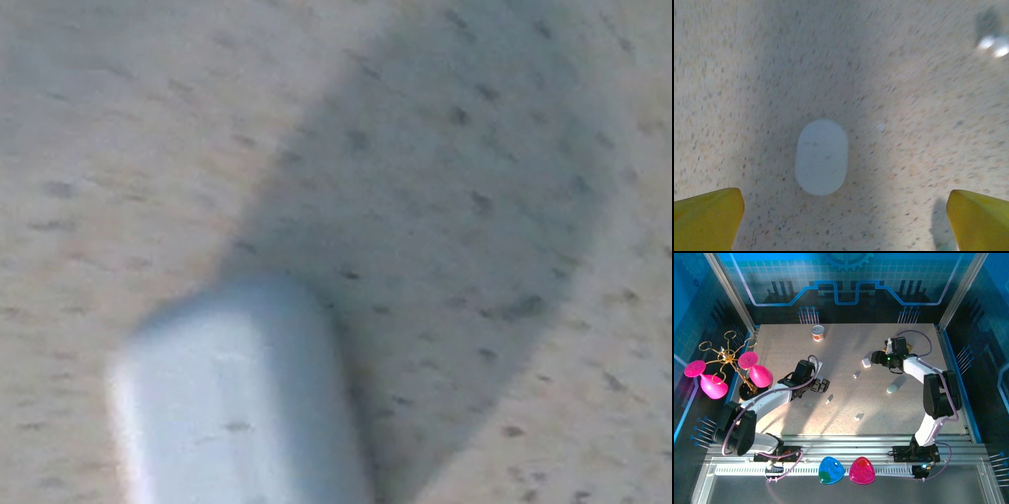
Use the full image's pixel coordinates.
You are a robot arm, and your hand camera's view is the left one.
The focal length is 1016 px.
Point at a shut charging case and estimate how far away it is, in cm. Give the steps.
Location: (239, 450)
Edges: (124, 472), (358, 422)
Apparent size = sqrt((358 - 124)**2 + (472 - 422)**2) = 239 px
Actual size ~ 4.4 cm
Depth = focal length * actual size / apparent size = 1016 * 4.4 / 239 = 18.7 cm
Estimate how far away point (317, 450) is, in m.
0.170
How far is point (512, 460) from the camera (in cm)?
17.3
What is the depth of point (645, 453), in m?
0.163
